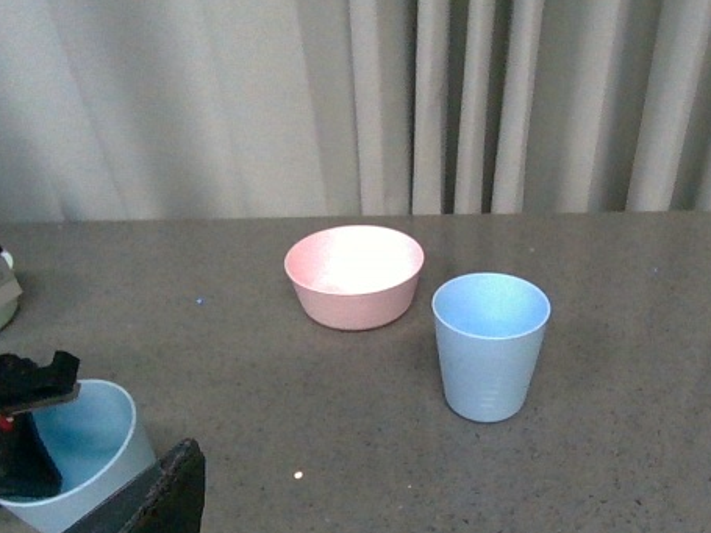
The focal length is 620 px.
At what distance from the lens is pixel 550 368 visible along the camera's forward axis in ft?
1.52

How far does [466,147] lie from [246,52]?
243 millimetres

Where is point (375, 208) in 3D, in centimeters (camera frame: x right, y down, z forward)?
(2.4, -6.5, 71.8)

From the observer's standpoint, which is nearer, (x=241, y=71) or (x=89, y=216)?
(x=241, y=71)

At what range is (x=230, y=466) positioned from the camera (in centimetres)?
39.8

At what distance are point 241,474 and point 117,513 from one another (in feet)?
1.09

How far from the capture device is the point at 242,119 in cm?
67.7

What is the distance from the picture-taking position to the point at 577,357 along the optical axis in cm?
47.3

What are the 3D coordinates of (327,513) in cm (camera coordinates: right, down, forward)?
(-1.7, 14.6, 36.1)

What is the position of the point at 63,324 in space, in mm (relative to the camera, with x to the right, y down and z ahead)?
(-255, 51, 563)

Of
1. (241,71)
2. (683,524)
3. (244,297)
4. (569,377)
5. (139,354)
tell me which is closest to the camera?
(683,524)

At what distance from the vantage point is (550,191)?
72.0cm

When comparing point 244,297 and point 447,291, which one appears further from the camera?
point 244,297

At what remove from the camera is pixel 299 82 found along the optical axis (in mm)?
643

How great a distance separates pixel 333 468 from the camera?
391 mm

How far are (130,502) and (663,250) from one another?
25.15 inches

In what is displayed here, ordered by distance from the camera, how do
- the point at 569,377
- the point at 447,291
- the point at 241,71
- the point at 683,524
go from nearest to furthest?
1. the point at 683,524
2. the point at 447,291
3. the point at 569,377
4. the point at 241,71

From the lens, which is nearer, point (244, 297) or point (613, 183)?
point (244, 297)

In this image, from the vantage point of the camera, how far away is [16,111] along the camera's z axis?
2.306 feet

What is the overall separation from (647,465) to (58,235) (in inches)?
25.26

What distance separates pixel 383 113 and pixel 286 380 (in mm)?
315

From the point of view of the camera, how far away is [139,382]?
482 millimetres

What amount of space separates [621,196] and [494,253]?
211mm
